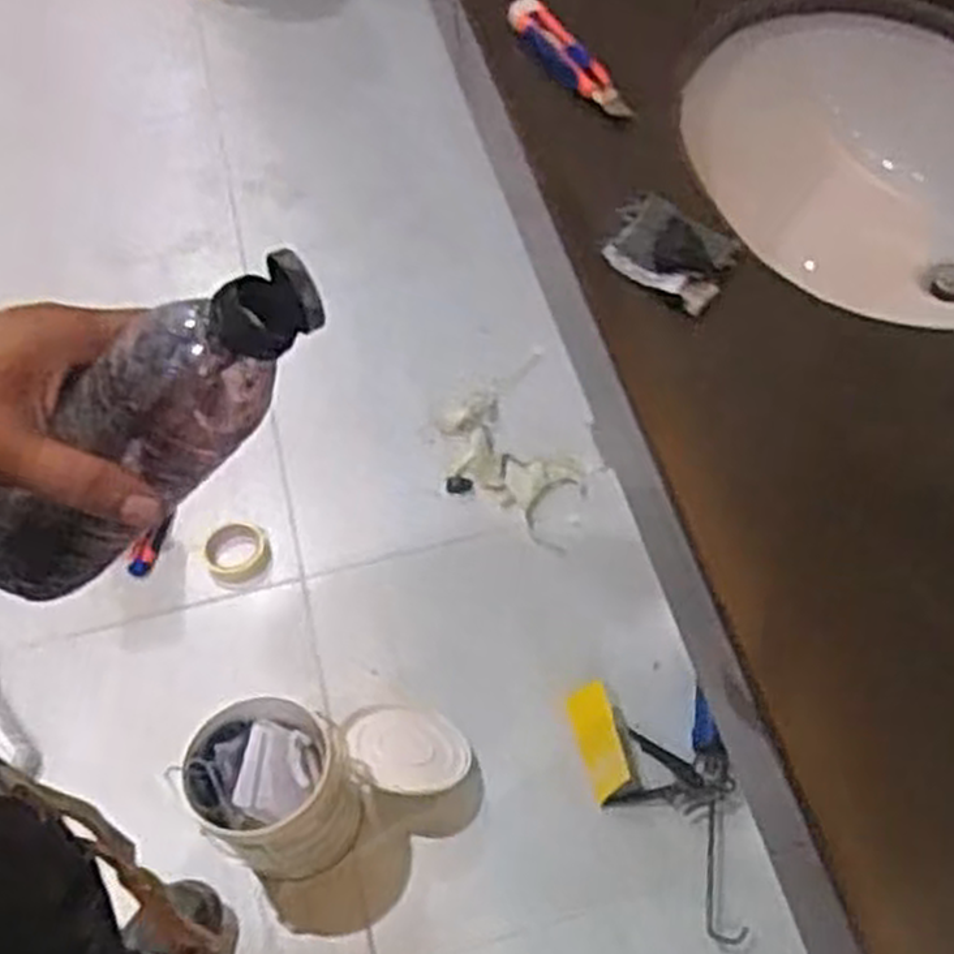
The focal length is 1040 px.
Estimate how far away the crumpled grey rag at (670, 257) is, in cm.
79.2
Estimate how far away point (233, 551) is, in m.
1.593
